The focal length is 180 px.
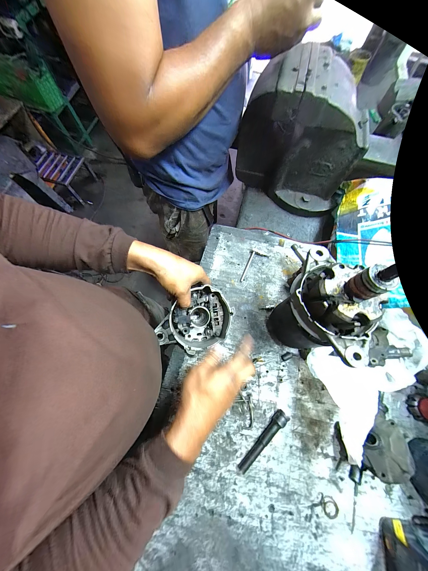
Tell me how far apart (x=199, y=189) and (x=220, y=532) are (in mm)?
731

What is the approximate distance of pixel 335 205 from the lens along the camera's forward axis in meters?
0.56

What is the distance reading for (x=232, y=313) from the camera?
0.38 metres

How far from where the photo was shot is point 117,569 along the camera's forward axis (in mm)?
186

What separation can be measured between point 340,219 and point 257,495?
623mm

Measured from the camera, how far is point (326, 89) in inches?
13.91

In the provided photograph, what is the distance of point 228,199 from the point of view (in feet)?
5.57

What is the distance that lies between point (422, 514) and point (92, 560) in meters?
0.52

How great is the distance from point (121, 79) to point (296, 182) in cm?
47.1

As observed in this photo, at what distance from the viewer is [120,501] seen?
0.20 meters

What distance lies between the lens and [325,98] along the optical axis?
13.79 inches

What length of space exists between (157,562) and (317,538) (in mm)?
270

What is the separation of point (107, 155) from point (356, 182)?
2.02 m

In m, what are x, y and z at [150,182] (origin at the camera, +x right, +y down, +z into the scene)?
(-0.176, -0.286, 0.514)

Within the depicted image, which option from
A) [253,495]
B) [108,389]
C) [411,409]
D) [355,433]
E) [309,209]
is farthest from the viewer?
[309,209]

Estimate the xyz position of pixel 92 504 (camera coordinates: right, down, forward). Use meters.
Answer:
(-0.140, 0.251, 0.212)

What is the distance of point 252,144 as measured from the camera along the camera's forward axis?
0.50 meters

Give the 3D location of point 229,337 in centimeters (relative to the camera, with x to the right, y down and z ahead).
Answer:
(3.7, 12.0, 42.6)

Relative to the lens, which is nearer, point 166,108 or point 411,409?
point 166,108

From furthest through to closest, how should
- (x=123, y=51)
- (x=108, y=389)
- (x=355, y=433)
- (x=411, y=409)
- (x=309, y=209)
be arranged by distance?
(x=309, y=209) → (x=411, y=409) → (x=355, y=433) → (x=123, y=51) → (x=108, y=389)

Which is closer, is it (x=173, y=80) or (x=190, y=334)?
(x=173, y=80)

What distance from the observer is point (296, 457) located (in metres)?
0.35

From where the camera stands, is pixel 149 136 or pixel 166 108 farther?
pixel 149 136
